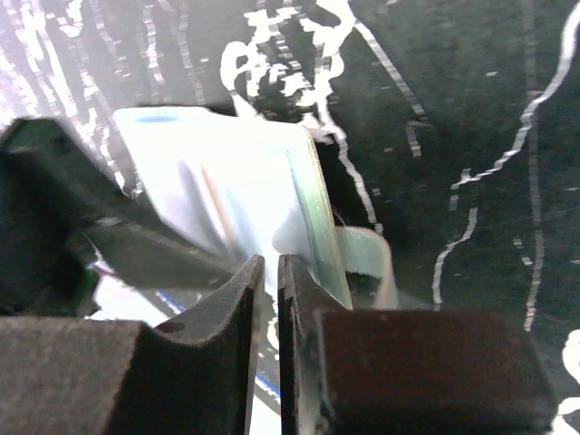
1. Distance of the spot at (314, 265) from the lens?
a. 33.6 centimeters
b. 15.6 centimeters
b
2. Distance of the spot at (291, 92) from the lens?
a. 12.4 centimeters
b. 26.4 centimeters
a
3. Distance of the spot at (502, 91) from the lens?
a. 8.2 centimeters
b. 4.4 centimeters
a
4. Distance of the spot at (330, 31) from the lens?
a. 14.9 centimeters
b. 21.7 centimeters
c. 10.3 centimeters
c
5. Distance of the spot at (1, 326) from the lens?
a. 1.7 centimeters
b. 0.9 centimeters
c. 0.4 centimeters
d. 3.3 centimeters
d
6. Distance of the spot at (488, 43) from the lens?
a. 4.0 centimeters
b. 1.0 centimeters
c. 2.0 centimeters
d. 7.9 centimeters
d
